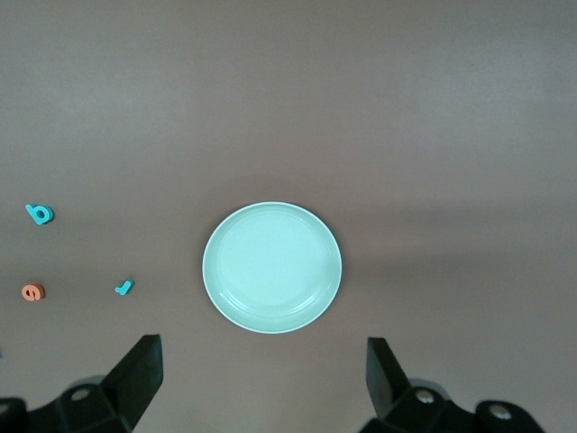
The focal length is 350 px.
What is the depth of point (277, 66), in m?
0.46
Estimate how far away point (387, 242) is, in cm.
51.6
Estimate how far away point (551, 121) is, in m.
0.49
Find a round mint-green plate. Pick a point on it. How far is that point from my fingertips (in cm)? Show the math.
Where the fingertips would meet: pixel (267, 345), depth ≈ 16.4 cm
Round mint-green plate: pixel (271, 262), depth ≈ 51.5 cm
Forward = object depth - fingertip depth = 51.5 - 16.4 = 35.1 cm
Right of the fingertips ≈ -1.7 cm
Down from the fingertips ≈ 0.5 cm
Straight-line distance = √(forward² + right² + down²) = √(35.1² + (-1.7)² + 0.5²) = 35.1 cm
